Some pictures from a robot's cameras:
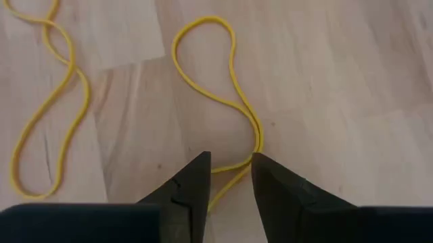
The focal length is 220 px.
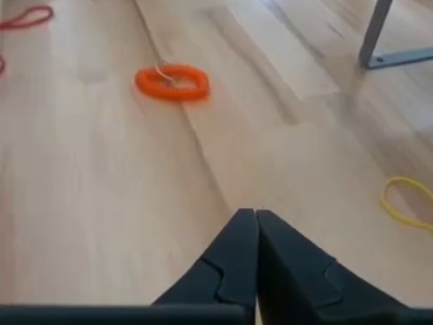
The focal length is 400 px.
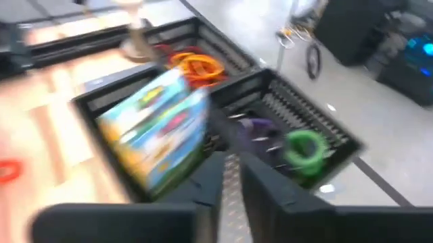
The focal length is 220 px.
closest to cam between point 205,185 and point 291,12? Point 205,185, it seems.
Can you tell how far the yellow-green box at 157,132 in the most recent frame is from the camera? Looks like 16.9 cm.
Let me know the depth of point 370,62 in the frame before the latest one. Estimated at 36.1 cm.
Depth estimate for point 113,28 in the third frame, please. Depth: 61.8 cm.
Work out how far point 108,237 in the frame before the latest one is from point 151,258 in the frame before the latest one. It's about 3.0 cm.
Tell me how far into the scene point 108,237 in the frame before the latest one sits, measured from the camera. About 23.4 cm.
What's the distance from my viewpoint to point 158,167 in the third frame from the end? About 11.8 cm.
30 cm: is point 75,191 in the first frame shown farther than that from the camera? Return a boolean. False
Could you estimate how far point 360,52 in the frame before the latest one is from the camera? Looks like 36.3 cm.
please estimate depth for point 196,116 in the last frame Maybe 18.6 cm.
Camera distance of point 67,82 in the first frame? The depth is 12.6 cm.
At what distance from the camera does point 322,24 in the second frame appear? I'd say 42.3 cm.
